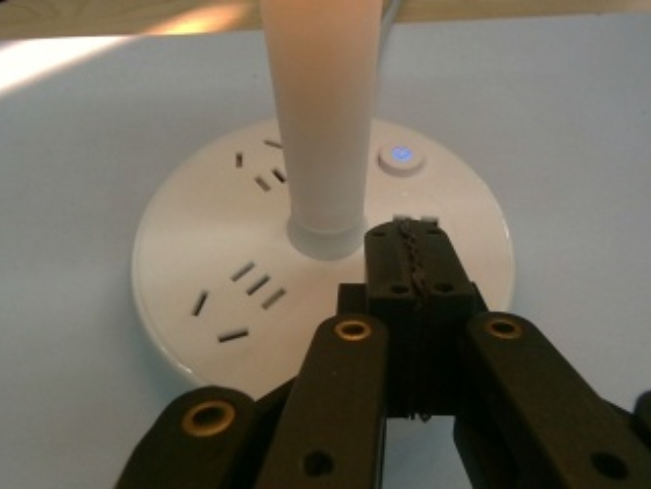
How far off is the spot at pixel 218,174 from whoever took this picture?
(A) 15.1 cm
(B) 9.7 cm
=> (A) 15.1 cm
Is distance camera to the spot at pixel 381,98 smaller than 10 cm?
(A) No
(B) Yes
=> (A) No
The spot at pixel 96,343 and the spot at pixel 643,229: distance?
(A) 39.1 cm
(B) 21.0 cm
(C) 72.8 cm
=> (B) 21.0 cm
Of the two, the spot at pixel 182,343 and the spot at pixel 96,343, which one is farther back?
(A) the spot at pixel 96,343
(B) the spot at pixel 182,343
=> (A) the spot at pixel 96,343
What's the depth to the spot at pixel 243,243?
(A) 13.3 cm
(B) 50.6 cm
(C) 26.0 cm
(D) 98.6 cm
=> (A) 13.3 cm
